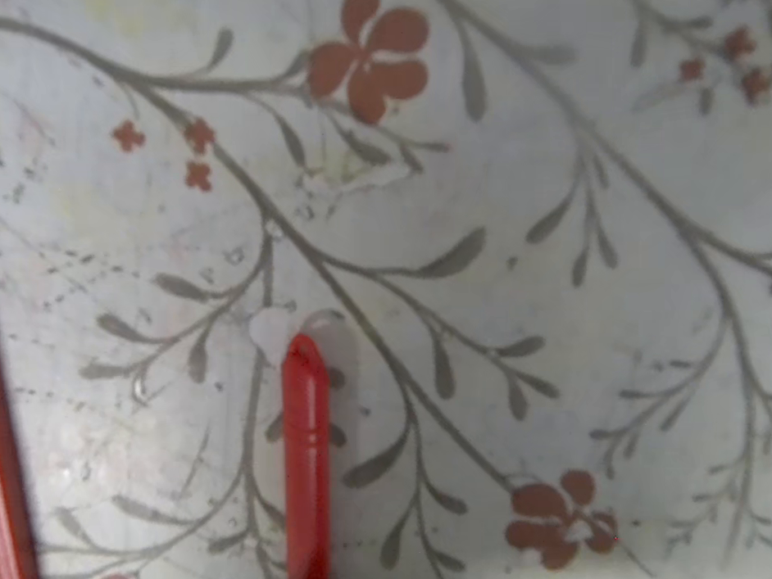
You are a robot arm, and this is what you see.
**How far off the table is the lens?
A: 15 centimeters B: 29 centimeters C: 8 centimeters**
C

